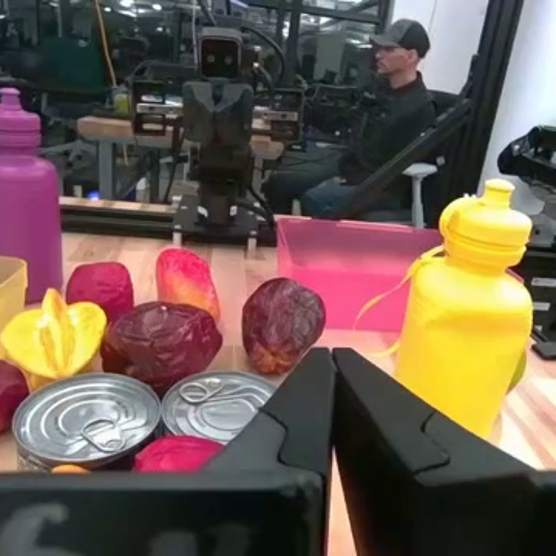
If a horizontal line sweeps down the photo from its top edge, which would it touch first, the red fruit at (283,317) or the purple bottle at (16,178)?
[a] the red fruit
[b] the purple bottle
b
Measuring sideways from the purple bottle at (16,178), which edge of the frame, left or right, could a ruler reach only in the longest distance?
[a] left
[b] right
b
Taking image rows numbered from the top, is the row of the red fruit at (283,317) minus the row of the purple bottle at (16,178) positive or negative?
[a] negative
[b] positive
b
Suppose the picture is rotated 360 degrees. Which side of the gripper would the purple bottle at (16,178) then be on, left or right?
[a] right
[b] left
b
